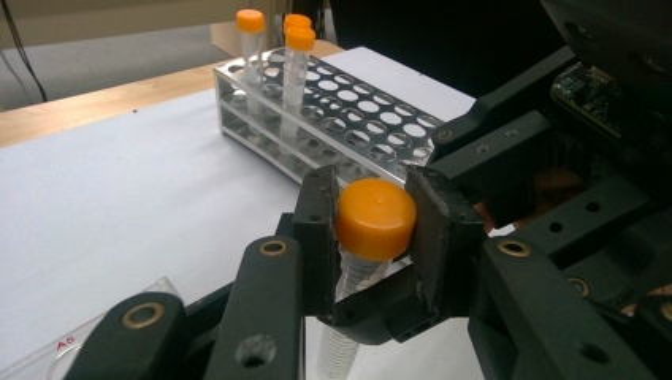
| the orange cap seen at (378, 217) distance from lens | 9 cm |
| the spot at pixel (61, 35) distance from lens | 120 cm |
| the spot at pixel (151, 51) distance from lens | 206 cm |
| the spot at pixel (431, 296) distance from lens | 8 cm |
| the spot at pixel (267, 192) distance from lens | 31 cm |
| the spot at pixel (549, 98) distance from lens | 12 cm |
